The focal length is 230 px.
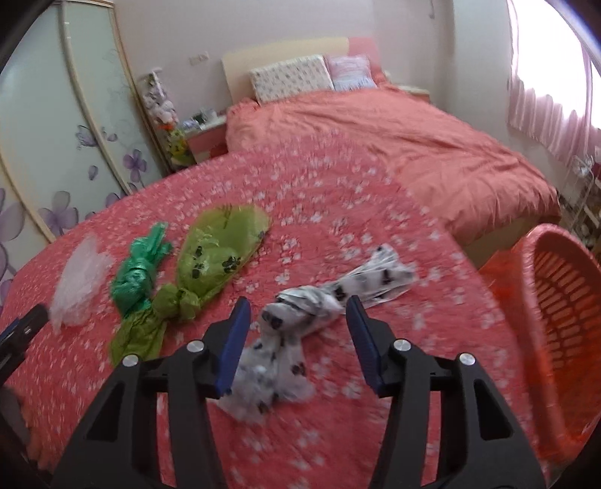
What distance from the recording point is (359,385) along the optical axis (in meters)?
0.112

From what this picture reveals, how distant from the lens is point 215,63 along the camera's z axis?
5.073ft

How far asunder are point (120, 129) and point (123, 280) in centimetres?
194.7

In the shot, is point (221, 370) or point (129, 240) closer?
point (221, 370)

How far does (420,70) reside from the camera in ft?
6.132

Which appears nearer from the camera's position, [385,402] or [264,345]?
[385,402]

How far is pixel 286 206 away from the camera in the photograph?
9.07 inches

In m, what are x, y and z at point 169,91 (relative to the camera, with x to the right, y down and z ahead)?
(-1.260, -1.491, 1.600)

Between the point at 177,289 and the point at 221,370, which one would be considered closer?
the point at 221,370

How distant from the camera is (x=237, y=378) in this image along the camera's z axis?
4.69 inches

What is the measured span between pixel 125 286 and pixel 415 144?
3.489 ft

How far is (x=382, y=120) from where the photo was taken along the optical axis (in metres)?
1.093

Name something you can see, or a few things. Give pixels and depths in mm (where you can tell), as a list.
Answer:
- olive bag (214, 260): 179 mm
- green bag (139, 271): 165 mm
- orange basket (556, 320)
- clear bag (81, 278)

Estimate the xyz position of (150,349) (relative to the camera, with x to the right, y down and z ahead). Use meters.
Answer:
(-0.110, 0.076, 0.133)

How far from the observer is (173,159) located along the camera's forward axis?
6.391ft

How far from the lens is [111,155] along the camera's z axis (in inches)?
45.83

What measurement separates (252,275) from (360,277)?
83 millimetres

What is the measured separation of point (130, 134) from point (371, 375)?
2.248 m
